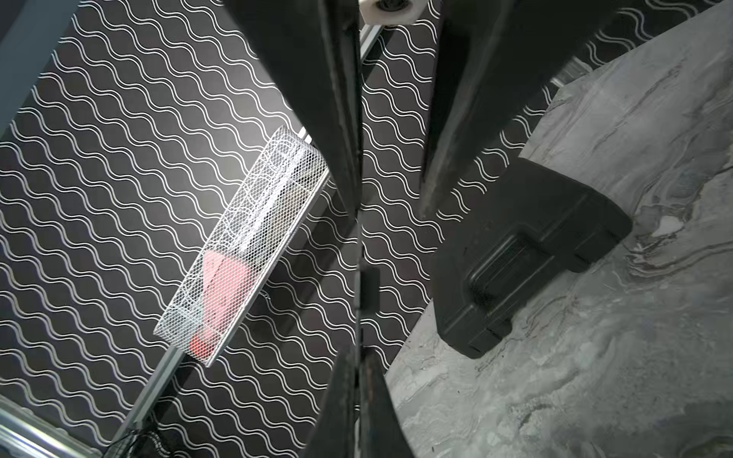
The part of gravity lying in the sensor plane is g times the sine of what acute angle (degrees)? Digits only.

83

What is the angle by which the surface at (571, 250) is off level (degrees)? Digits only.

86

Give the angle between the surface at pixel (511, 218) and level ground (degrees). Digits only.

2

